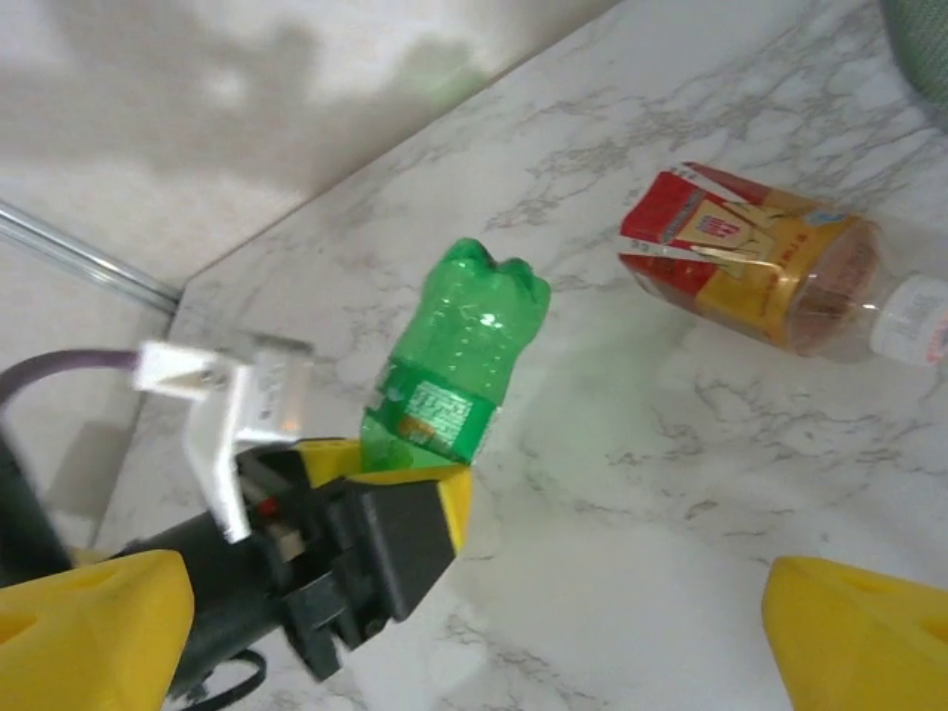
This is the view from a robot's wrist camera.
Seen from the camera, in which direction would pushing the red-labelled bottle at column 748, row 259 sideways never bring it nearer to the green bottle at column 452, row 363: left or right?
Answer: right
If someone behind the camera can't find the green bottle at column 452, row 363, should I say check to the right or left of the red-labelled bottle at column 748, row 259?
Answer: left
